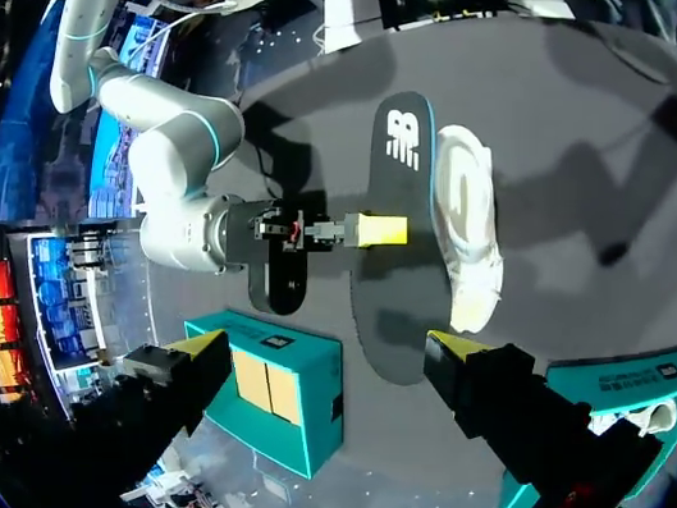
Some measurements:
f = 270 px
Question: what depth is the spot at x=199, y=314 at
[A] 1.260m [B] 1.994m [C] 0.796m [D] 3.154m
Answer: [C]

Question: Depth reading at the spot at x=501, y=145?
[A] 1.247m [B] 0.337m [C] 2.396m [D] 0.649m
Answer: [B]

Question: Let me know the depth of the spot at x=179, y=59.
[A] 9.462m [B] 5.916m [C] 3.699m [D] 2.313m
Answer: [D]

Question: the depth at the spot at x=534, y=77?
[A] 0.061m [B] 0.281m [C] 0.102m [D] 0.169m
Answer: [B]

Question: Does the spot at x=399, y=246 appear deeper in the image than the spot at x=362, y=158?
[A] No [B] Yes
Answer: [A]

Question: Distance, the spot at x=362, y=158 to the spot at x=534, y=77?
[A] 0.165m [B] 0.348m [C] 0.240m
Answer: [B]

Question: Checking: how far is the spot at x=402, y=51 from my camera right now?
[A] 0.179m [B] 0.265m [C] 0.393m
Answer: [C]

